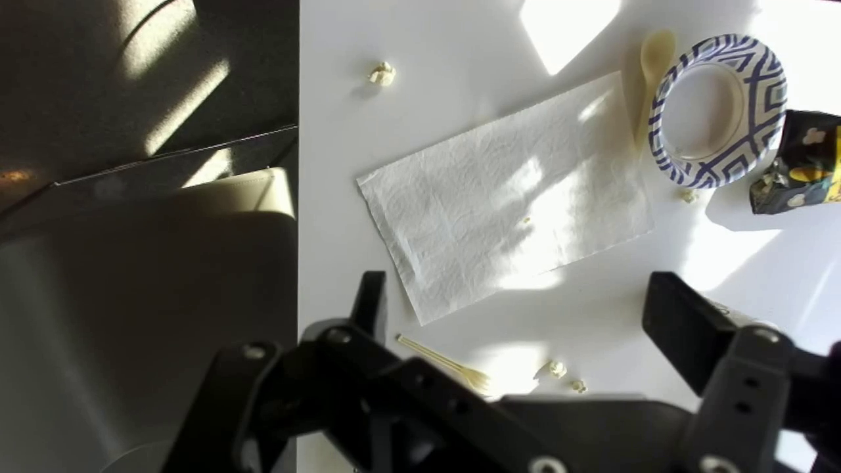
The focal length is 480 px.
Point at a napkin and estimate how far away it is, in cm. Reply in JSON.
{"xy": [486, 203], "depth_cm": 50.4}
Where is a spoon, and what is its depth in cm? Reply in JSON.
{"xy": [657, 59], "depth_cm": 48.0}
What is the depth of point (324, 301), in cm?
51.2
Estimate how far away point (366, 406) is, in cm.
9.7
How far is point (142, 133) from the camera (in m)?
1.13
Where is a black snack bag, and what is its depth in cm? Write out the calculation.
Position in the image: (805, 161)
Edges: (795, 110), (795, 208)
Size in the image = 208 - 110 = 98 px
Real size ≈ 11.1 cm
Depth = focal length × real size / size in the image = 480 × 11.1 / 98 = 54.4 cm
